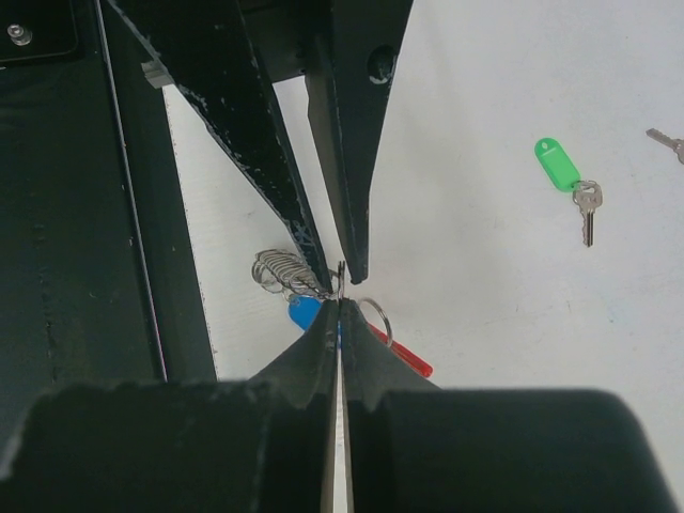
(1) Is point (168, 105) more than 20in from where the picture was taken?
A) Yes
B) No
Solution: B
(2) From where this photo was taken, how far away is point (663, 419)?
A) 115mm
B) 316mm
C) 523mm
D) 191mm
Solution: B
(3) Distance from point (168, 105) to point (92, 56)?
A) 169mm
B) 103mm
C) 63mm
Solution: C
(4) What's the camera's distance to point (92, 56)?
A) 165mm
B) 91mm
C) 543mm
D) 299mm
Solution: D
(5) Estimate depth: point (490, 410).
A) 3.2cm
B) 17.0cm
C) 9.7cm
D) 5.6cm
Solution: A
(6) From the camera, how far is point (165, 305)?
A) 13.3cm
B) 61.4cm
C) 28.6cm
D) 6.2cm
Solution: C
